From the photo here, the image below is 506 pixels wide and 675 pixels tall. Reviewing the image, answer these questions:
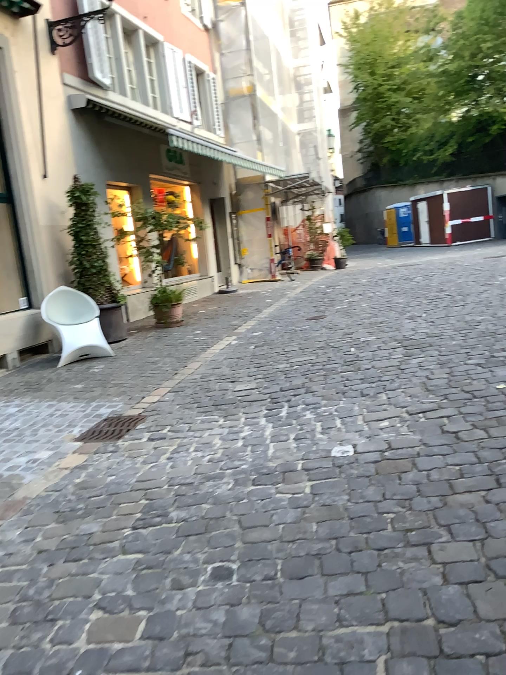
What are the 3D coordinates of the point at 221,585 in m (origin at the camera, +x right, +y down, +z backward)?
(-0.12, 0.98, -2.15)

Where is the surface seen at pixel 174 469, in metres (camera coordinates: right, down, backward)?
(-0.46, 0.83, -3.34)

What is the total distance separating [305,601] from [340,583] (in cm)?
15

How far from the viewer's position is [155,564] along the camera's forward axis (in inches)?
93.1

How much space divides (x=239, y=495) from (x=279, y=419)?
1.14 metres

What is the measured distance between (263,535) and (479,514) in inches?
35.5

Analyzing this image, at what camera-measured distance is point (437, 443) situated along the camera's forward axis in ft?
9.86

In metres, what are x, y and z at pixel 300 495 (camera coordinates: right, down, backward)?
(0.24, 0.80, -2.72)

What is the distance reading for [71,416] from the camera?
461 centimetres

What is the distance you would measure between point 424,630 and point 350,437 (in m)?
1.63

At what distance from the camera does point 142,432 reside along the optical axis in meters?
4.15

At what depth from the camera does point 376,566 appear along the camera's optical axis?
2072mm

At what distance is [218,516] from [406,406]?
1.59 meters

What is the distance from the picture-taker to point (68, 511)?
3.03 metres

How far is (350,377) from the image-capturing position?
4.58 meters

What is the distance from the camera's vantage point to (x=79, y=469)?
11.8ft

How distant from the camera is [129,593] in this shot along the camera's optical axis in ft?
7.23
